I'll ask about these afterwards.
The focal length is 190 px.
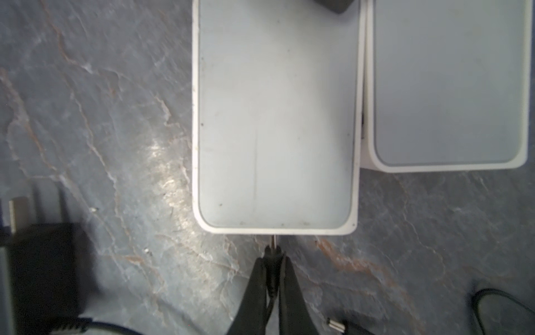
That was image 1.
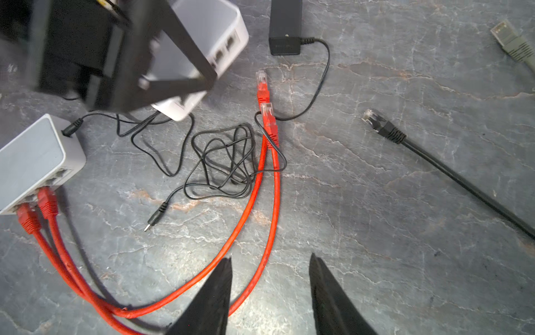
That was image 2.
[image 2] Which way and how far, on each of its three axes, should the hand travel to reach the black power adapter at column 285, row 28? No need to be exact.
0.02 m to the right, 0.12 m up, 0.18 m forward
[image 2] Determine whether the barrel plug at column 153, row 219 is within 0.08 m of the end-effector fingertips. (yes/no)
no
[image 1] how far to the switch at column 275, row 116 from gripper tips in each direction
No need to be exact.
0.00 m to the right, 0.07 m up, 0.02 m forward
